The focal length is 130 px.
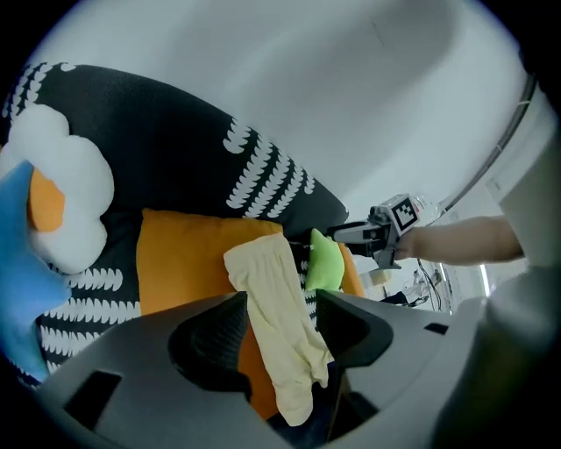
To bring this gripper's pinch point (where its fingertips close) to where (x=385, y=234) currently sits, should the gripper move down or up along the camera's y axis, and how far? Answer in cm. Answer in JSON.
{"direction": "up", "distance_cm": 3.5}

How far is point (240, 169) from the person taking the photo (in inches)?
10.77

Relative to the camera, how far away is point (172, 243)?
204mm

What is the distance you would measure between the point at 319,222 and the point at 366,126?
16.57 inches

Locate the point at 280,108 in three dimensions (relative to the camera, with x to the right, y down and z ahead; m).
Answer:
(0.000, -0.255, 0.233)

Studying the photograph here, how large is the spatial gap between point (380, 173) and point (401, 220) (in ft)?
1.423

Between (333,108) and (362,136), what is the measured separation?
0.490 feet

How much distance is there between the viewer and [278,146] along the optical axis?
1.049 feet

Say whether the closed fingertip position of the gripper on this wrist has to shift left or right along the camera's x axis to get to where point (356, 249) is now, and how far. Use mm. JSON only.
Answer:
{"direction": "right", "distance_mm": 180}

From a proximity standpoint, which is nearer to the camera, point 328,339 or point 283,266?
point 328,339

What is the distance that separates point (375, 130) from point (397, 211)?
29.2 cm

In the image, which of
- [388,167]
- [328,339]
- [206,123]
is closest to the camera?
[328,339]

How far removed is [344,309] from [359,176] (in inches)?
23.47

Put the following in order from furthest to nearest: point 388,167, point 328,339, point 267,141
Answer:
point 388,167, point 267,141, point 328,339

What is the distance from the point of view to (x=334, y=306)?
2.78 inches

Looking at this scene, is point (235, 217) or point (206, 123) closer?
point (206, 123)

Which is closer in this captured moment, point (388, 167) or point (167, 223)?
point (167, 223)

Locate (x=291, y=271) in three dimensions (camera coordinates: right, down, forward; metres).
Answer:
(0.027, 0.107, 0.298)

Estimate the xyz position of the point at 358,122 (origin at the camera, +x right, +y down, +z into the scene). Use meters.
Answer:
(0.221, -0.290, 0.283)

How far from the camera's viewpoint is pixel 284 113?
245 millimetres

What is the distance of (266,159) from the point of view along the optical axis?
0.959 feet

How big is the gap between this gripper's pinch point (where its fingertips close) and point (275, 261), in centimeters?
18.0

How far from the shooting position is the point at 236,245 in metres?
0.289

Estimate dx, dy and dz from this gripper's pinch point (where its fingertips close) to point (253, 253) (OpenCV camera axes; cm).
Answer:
(-6.1, 0.4, 15.4)

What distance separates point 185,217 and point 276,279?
240 mm

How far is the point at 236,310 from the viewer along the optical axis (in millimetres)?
73

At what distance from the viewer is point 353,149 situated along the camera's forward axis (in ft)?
1.216
